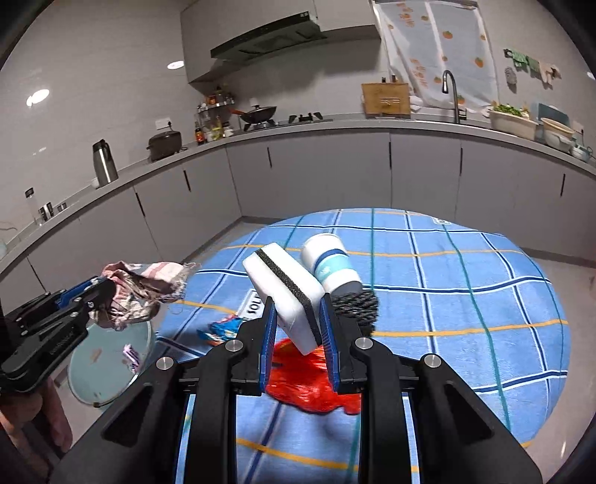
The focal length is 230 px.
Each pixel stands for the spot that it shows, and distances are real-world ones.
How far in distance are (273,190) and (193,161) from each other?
0.640 m

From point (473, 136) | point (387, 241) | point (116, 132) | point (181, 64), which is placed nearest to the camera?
point (387, 241)

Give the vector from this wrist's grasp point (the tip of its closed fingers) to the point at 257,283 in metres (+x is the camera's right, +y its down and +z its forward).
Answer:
(-0.022, -0.014, 0.001)

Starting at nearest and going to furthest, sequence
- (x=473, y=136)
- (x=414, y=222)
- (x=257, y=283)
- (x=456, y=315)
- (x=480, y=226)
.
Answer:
1. (x=257, y=283)
2. (x=456, y=315)
3. (x=414, y=222)
4. (x=473, y=136)
5. (x=480, y=226)

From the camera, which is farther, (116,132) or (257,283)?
(116,132)

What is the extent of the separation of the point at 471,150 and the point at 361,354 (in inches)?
54.66

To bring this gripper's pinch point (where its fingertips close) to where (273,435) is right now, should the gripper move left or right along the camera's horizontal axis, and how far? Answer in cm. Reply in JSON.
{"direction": "left", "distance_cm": 2.0}

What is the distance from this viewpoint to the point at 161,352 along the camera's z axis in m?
0.235

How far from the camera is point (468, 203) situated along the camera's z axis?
3.517 feet

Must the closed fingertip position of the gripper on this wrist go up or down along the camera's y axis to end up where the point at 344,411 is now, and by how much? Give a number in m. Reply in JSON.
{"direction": "down", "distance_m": 0.120}

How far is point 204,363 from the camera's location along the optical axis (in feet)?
0.214

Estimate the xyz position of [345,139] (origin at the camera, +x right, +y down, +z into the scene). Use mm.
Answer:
(299, -627, 1256)

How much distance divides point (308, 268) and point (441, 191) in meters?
1.225

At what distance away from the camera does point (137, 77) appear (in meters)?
1.225

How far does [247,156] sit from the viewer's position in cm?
163.7

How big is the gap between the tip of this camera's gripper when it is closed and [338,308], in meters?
0.121

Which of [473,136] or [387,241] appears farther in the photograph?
[473,136]

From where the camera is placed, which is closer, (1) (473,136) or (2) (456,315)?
(2) (456,315)

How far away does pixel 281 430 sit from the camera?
16.0cm

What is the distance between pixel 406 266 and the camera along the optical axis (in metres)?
0.333

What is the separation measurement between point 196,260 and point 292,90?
1.647 meters

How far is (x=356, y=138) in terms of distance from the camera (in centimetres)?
121.9

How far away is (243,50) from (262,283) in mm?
2113

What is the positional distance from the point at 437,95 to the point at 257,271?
6.280ft

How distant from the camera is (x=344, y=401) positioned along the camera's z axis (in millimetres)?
168

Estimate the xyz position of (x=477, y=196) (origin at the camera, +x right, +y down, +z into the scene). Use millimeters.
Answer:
(1074, -284, 1020)

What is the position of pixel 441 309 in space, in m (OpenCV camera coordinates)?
(0.191, 0.085, 0.248)
